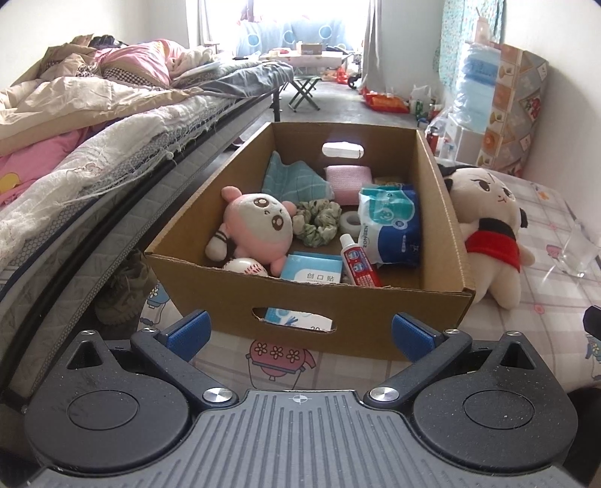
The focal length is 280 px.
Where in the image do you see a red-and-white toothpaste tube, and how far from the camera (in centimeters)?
(358, 260), 31.2 centimeters

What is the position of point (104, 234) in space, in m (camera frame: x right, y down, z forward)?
(-0.427, -0.031, 0.503)

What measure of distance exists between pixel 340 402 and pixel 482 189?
354 millimetres

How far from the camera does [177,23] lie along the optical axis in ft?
6.742

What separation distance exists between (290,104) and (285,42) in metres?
1.821

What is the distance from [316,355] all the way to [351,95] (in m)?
2.893

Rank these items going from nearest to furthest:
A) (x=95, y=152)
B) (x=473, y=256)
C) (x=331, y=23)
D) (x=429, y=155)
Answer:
(x=473, y=256)
(x=429, y=155)
(x=95, y=152)
(x=331, y=23)

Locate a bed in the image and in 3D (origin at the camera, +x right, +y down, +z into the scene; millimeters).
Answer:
(94,158), at (-392, -170, 406)

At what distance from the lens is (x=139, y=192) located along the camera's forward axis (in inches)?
23.01

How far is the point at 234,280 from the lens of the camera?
219 mm

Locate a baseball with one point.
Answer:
[246, 267]

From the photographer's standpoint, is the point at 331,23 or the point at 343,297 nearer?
the point at 343,297

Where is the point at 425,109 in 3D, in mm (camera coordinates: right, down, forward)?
(1056, -1187, 2048)

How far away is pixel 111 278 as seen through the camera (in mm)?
701

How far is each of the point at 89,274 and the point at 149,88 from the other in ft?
1.873

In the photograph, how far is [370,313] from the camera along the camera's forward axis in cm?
21.0

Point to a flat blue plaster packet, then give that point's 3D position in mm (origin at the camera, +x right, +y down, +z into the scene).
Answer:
[315, 271], at (16, 27, 322)

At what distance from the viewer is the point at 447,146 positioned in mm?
1182

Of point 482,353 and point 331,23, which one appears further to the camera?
point 331,23

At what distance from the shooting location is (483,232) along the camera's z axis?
28.9 centimetres

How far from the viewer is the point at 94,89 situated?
0.463 metres
